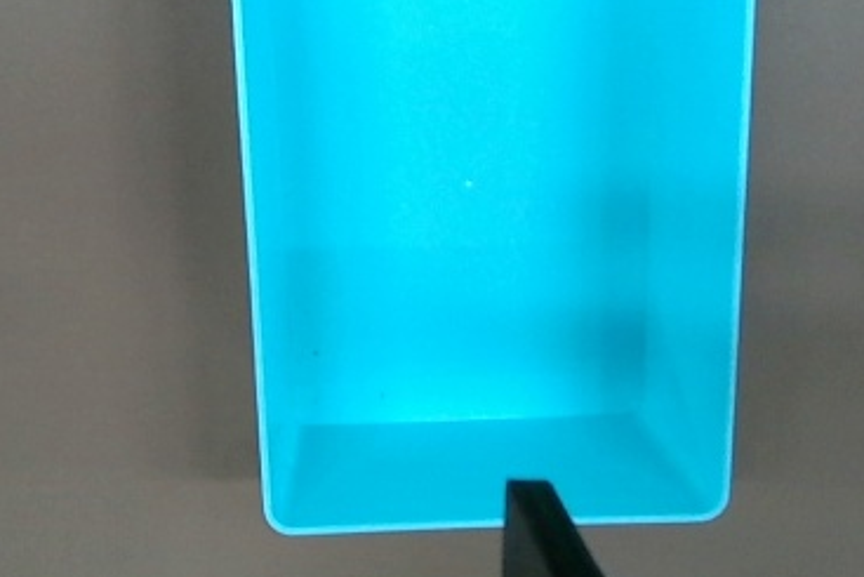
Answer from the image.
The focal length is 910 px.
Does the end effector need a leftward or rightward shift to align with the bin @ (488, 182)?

Should be right.

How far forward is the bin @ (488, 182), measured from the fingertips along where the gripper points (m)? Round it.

0.38 m along the approach axis.

